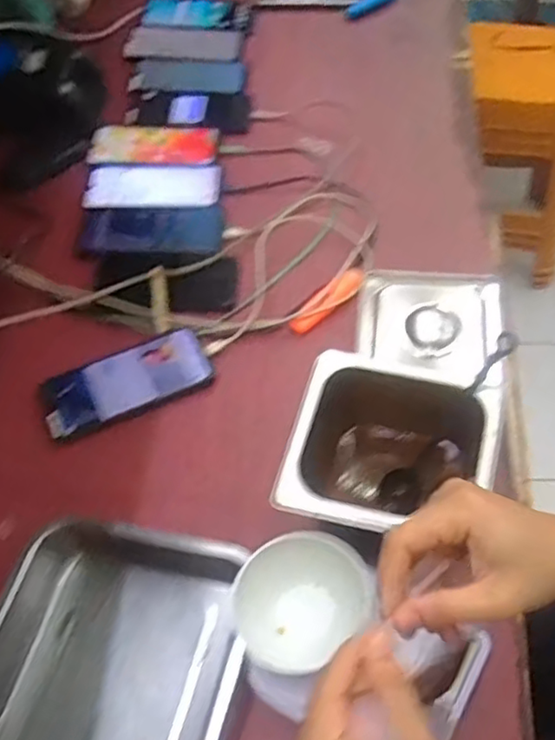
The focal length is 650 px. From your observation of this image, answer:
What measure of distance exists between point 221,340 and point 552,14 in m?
2.167

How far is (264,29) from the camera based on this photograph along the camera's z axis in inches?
43.67

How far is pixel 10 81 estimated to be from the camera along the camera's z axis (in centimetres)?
94.7

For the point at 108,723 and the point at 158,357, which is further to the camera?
the point at 158,357

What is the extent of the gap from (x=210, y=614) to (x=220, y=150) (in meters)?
0.627

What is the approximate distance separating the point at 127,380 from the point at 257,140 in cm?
42.7

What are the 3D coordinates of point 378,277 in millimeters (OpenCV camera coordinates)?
(126, -104, 778)

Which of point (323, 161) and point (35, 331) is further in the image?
point (323, 161)

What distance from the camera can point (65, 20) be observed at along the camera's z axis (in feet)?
3.715

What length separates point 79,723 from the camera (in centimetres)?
54.6

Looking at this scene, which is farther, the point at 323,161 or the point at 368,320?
the point at 323,161

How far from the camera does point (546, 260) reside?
169.2cm

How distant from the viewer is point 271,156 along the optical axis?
3.081ft

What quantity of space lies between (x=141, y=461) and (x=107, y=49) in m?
0.698

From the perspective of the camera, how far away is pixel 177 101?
1018mm

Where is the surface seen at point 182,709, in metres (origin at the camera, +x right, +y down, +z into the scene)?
(-0.078, 0.294, 0.551)

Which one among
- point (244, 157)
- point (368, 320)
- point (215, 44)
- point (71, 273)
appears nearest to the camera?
point (368, 320)

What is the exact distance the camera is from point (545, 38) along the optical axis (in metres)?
1.474

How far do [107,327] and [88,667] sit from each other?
0.361m

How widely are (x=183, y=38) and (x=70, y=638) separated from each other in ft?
2.940

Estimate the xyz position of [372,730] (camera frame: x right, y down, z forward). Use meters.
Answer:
(0.043, 0.160, 0.269)

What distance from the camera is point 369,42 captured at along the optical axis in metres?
1.100

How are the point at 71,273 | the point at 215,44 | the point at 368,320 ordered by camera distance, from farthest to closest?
the point at 215,44
the point at 71,273
the point at 368,320
